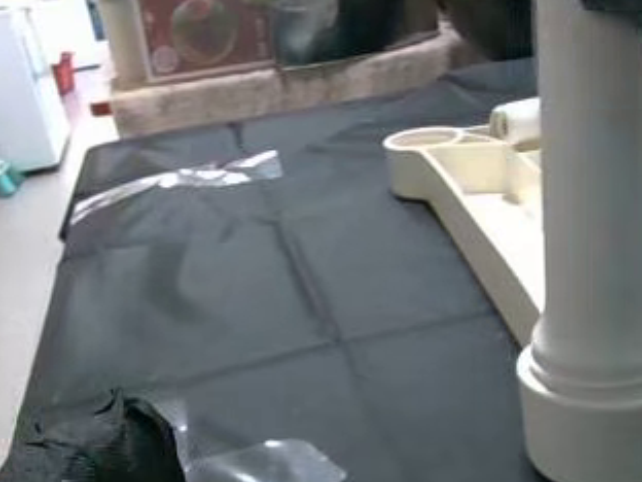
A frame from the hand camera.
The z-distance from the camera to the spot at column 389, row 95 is 35.7 inches.
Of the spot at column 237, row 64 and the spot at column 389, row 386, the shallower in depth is the spot at column 389, row 386.
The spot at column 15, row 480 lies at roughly 3.1 inches from the camera.
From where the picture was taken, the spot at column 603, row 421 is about 9.6 inches away.
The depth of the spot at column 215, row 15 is 47.7 inches.
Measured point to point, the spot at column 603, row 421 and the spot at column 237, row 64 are 41.6 inches apart.
